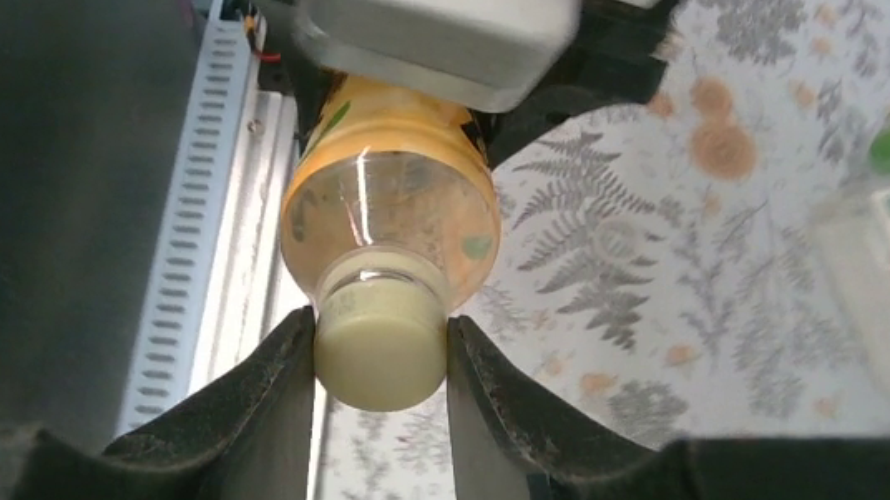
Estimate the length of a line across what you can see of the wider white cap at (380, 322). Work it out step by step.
True size ≈ 3.7 cm
Endpoints: (378, 411), (383, 250)
Size in the image = sqrt((383 - 378)^2 + (411 - 250)^2) = 161 px
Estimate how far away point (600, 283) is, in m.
0.435
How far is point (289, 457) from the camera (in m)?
0.105
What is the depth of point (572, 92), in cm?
17.3
